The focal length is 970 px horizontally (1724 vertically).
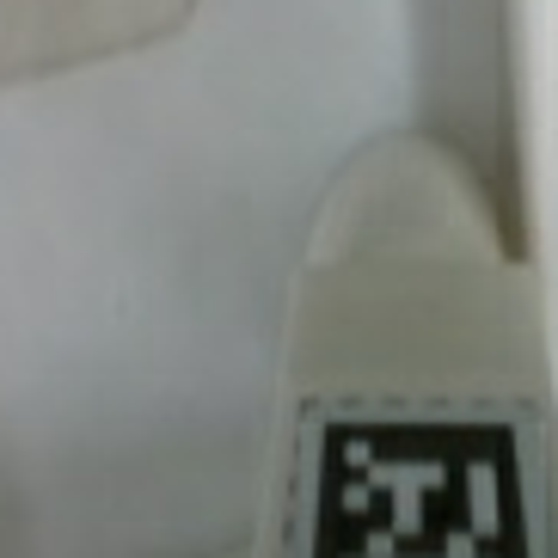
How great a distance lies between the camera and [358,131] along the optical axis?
0.500 ft

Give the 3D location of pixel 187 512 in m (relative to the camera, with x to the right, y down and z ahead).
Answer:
(-0.016, 0.023, 0.169)

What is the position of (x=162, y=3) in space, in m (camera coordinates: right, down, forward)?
(-0.014, -0.018, 0.119)

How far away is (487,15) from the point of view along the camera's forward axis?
147 mm

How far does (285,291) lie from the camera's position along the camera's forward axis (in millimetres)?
159

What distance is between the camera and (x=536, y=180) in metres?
0.127

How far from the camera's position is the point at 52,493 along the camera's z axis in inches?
6.70

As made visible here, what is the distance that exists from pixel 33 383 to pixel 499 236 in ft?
0.257

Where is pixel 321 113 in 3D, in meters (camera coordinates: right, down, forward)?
(0.007, -0.014, 0.152)

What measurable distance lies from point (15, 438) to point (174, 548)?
0.029 metres

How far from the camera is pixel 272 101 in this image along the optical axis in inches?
6.01

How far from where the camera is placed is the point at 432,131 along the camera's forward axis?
0.494 ft

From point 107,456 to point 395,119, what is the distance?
0.059 metres

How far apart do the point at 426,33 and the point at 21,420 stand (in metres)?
0.077

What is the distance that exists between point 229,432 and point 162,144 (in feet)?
0.098

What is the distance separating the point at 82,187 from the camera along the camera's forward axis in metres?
0.158

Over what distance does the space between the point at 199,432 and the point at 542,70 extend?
71 mm

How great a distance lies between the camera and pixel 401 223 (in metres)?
0.135
